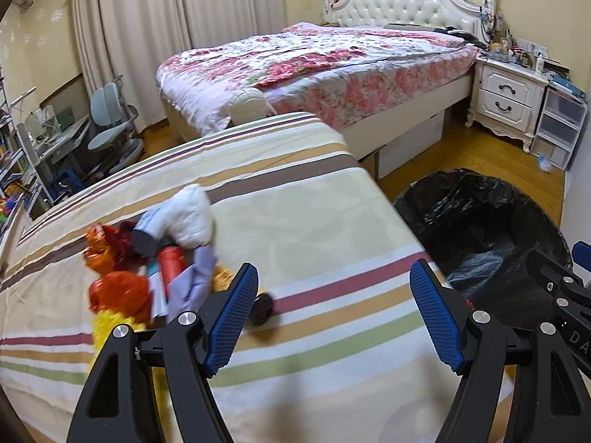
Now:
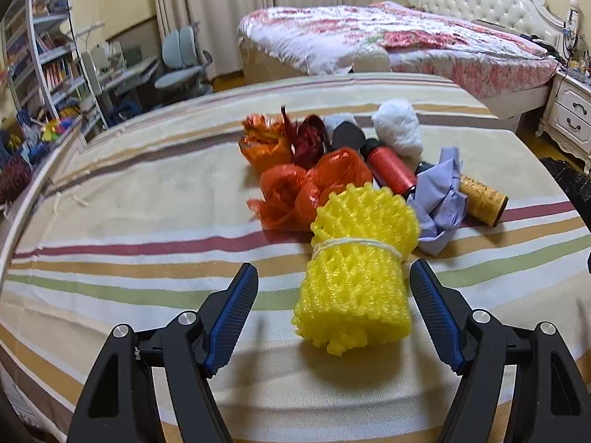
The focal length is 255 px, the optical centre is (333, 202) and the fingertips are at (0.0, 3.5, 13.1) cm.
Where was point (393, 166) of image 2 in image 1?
[169, 268]
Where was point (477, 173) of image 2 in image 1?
[272, 251]
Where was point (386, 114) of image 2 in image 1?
[168, 211]
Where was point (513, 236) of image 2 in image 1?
[292, 330]
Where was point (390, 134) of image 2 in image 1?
[173, 232]
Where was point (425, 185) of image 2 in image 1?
[172, 295]
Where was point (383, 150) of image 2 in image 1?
[168, 250]
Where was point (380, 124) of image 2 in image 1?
[166, 223]
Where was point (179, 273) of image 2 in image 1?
[69, 359]
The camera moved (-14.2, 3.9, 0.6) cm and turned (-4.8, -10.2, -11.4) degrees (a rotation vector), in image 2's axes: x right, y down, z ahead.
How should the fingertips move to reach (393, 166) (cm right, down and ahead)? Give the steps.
Same point in image 1: (169, 268)
Lens distortion: too large to triangulate
Estimated depth ≈ 17.3 cm
Right of the camera = (x − centre x) × depth ÷ focal length = (393 − 333) × 17.3 ÷ 255 = 4.1 cm
Down from the camera = (y − centre y) × depth ÷ focal length = (166 − 202) × 17.3 ÷ 255 = -2.4 cm
From the fingertips = (right, down, depth) − fingertips = (4.1, -2.4, 17.3) − (0.0, 3.5, 13.1) = (4.1, -5.9, 4.2) cm
Between the fingers? no
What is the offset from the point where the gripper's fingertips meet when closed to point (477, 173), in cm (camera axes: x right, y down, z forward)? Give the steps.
Same point in image 1: (272, 251)
Lens distortion: too large to triangulate
Estimated depth ≈ 19.5 cm
Right of the camera ≈ 12.6 cm
Down from the camera ≈ -2.5 cm
From the fingertips = (right, down, depth) − fingertips = (12.6, -2.5, 19.5) − (0.0, 3.5, 13.1) = (12.6, -6.0, 6.4) cm
Between the fingers? no
